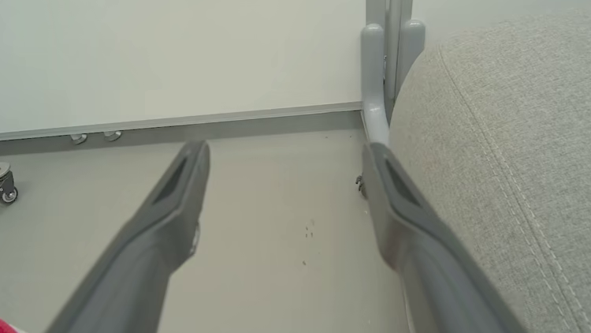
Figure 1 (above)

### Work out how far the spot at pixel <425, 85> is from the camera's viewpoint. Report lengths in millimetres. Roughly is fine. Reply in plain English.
Around 384 millimeters.

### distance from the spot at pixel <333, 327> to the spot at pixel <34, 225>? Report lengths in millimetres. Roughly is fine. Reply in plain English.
I get 585 millimeters.

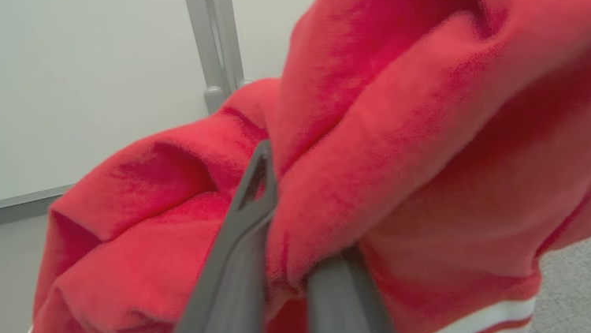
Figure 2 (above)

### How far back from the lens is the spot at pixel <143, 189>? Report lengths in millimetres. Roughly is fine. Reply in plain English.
About 124 millimeters from the camera.

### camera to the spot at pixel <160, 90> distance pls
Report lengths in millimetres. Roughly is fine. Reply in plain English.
It's 738 millimeters away.

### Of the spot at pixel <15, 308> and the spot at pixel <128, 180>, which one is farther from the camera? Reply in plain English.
I think the spot at pixel <15, 308>.

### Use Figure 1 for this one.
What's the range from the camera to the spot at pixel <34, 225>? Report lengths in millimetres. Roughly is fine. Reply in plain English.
Close to 720 millimeters.

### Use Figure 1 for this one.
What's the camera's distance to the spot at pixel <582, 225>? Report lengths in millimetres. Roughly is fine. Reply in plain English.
Around 216 millimeters.

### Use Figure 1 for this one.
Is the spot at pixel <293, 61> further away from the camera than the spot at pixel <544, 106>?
yes

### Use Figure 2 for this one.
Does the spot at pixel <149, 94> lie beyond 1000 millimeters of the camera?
no

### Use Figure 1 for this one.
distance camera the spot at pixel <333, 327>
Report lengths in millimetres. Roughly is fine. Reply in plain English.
Maybe 536 millimeters.

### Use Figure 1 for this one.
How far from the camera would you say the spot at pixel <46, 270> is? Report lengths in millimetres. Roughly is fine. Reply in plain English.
Depth: 646 millimeters.

